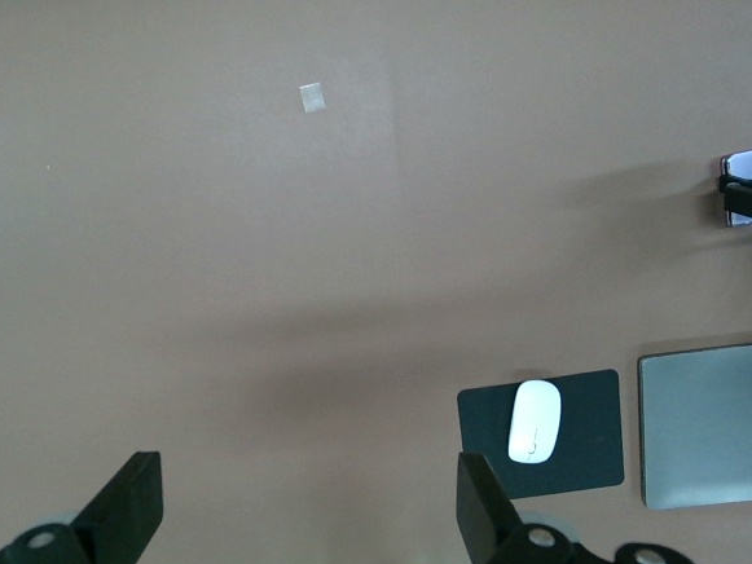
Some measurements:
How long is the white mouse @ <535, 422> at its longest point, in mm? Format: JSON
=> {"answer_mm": 112}
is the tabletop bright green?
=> no, the tabletop is a greyish beige.
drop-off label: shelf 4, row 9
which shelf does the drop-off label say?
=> shelf 4
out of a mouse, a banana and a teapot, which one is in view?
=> mouse
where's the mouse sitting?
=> on the dark mouse pad
